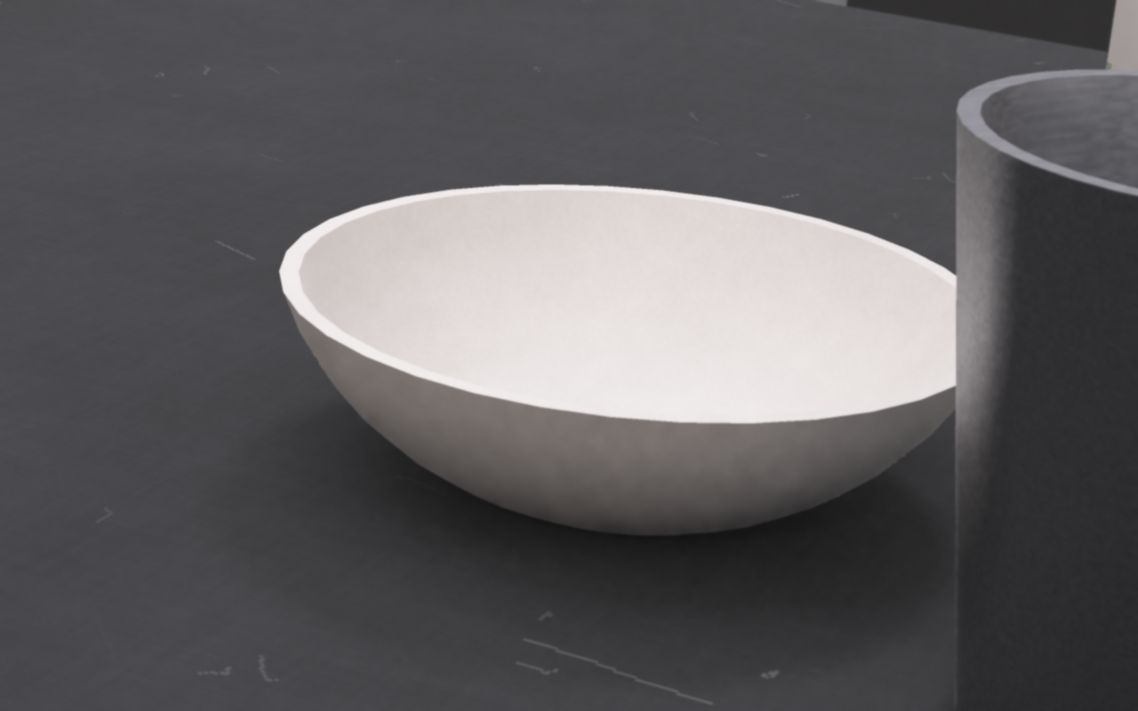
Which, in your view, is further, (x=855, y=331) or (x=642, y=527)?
(x=855, y=331)

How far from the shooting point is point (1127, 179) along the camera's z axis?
1.217ft

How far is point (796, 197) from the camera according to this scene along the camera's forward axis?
600mm

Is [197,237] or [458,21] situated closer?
[197,237]

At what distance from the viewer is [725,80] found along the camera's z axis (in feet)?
2.292

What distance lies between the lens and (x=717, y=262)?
0.478 meters

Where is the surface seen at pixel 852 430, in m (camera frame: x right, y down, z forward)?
(0.041, 0.011, 0.387)

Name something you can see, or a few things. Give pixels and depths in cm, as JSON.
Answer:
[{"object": "bowl", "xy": [629, 343], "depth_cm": 47.3}]

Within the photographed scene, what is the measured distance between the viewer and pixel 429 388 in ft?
1.262

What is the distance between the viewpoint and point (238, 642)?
0.370 metres

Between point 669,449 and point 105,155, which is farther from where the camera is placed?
point 105,155

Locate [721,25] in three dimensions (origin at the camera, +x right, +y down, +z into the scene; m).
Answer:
(0.044, -0.094, 0.760)

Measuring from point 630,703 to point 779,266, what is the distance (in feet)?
0.431

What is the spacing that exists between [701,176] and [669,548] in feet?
0.694

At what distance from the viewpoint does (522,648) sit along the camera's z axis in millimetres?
376

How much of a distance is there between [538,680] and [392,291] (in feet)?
0.358

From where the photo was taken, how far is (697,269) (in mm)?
478

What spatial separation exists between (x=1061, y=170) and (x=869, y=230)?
263 mm
